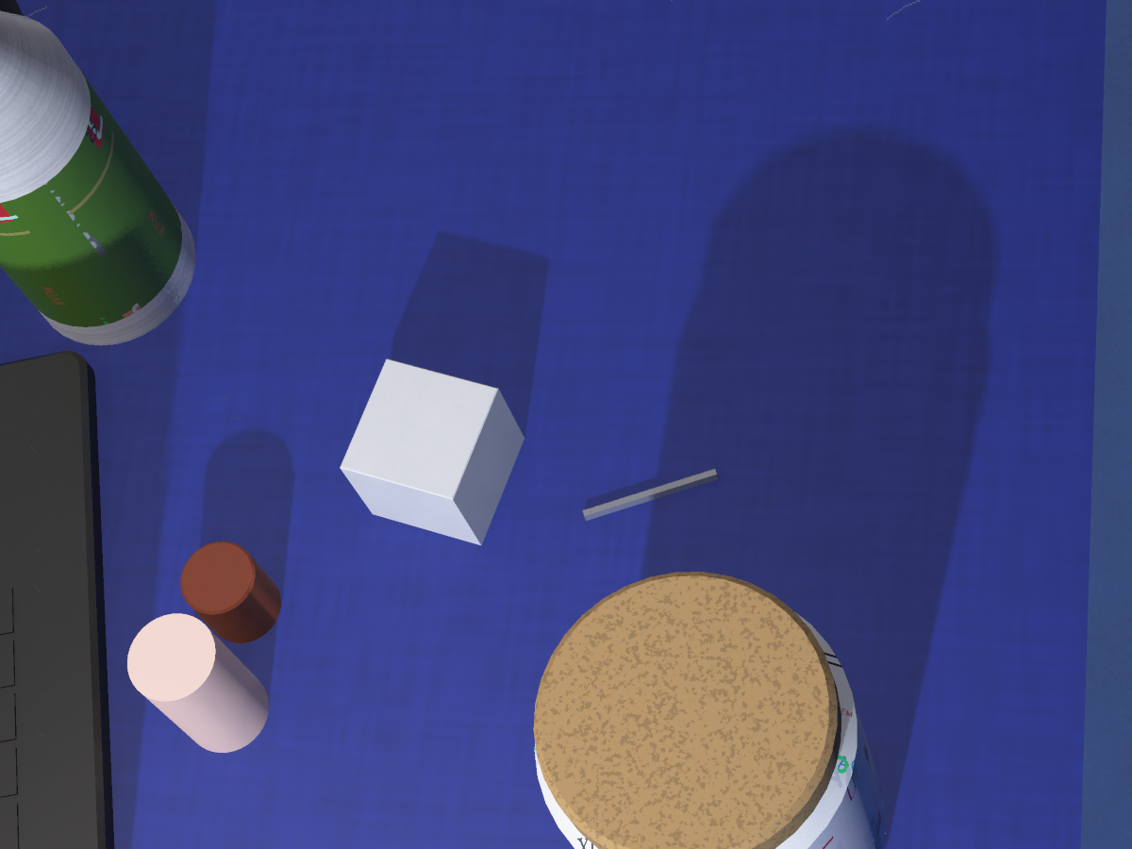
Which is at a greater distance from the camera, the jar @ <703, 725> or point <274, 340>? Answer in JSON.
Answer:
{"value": "point <274, 340>"}
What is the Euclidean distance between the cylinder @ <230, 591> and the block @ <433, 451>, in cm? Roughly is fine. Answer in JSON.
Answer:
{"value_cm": 8}
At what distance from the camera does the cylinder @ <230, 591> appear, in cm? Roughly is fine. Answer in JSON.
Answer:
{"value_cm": 81}
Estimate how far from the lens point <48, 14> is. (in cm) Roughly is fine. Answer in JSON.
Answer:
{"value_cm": 96}
